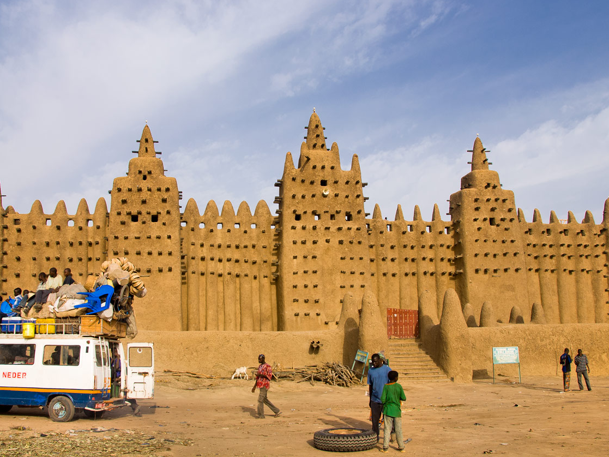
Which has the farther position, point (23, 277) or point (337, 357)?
point (23, 277)

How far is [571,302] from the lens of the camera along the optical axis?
1269 inches

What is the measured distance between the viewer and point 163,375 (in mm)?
19178

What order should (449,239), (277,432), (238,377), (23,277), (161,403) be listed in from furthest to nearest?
(449,239)
(23,277)
(238,377)
(161,403)
(277,432)

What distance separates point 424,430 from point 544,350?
1238cm

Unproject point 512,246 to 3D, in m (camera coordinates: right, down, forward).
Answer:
(10.56, 0.90, 30.96)

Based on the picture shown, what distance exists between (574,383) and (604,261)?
14.7 meters

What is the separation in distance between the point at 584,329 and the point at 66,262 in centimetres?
2129

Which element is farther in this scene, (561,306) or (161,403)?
(561,306)

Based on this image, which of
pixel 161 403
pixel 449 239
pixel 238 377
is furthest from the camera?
pixel 449 239

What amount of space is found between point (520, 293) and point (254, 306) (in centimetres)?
1334

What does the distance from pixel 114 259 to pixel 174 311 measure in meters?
13.6

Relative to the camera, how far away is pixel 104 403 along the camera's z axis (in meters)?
11.8

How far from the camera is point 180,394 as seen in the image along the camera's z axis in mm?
17328

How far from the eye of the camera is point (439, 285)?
30.4m

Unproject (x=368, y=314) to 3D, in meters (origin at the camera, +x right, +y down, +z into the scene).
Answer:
(2.17, 2.93, 20.73)

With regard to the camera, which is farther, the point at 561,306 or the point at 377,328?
the point at 561,306

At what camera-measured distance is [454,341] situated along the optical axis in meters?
20.9

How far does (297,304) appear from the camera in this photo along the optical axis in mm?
27275

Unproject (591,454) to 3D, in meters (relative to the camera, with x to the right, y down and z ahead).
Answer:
(4.75, 3.73, 10.11)

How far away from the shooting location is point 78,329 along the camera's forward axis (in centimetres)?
1197

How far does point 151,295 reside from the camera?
25581mm

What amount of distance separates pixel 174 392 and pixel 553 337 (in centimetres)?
1402
